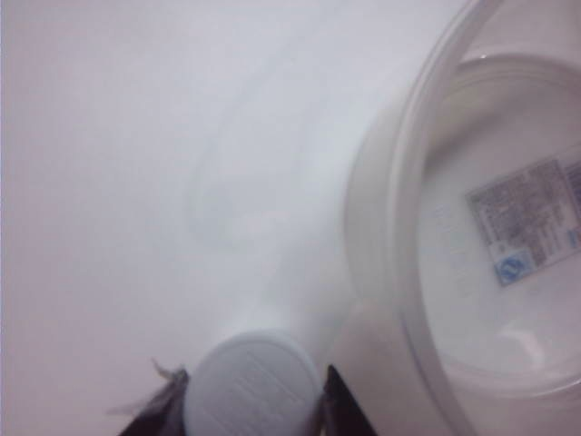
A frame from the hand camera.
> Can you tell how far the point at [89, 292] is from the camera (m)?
It's about 0.148 meters away.
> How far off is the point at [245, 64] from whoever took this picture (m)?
0.152 meters.
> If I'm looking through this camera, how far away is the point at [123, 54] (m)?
I'd say 0.147 meters.
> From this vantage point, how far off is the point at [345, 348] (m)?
0.158 meters.
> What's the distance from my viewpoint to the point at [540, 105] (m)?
Roughly 0.165 meters.
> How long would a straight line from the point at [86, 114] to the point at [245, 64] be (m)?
It's about 0.059 meters.
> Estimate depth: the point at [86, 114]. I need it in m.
About 0.146 meters.
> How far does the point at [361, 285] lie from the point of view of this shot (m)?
Depth: 0.158 meters.
